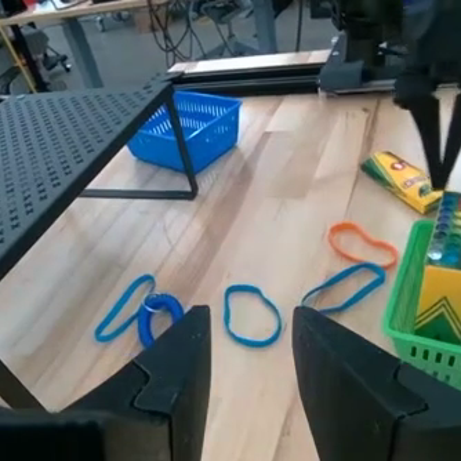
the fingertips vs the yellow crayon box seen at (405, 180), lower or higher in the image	Lower
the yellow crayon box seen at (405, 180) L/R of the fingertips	Right
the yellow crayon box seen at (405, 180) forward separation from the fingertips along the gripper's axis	34 cm
